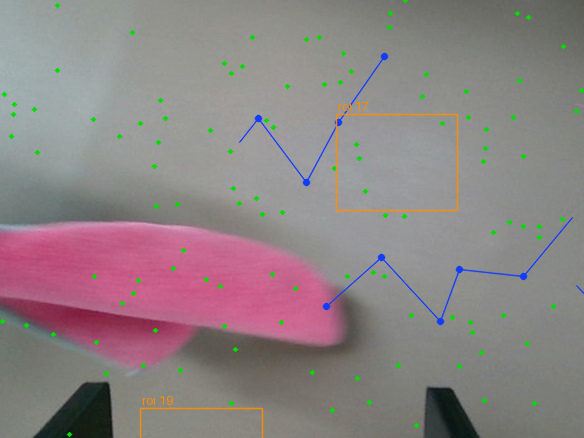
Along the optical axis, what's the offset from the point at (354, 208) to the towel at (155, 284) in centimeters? -11.7 cm
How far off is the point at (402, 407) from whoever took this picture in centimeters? 47.5 cm
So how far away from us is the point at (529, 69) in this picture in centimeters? 47.9 cm
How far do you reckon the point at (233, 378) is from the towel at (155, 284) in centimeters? 17.6 cm
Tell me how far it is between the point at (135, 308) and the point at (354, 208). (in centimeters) 22.5 cm
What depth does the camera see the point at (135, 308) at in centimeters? 38.8 cm
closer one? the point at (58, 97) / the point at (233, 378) The point at (233, 378)
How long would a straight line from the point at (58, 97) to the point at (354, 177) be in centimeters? 38.1 cm
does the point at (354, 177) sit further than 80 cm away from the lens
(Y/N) N
